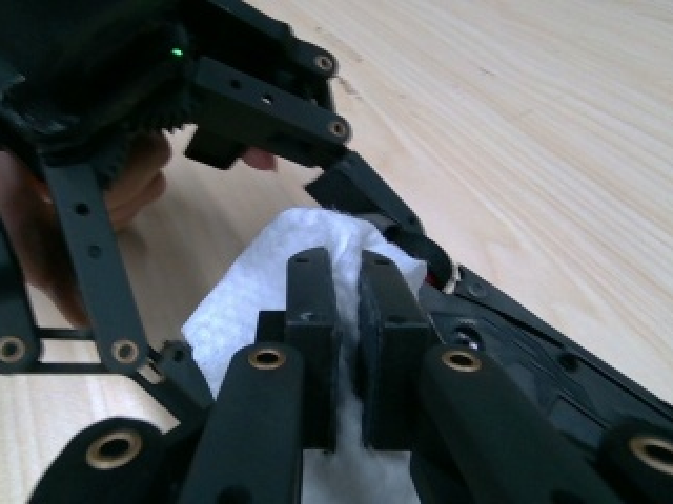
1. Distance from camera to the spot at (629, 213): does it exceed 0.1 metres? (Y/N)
Y
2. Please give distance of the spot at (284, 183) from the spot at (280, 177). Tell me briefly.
approx 0.005 metres
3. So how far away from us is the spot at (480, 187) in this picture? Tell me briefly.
About 0.225 metres.
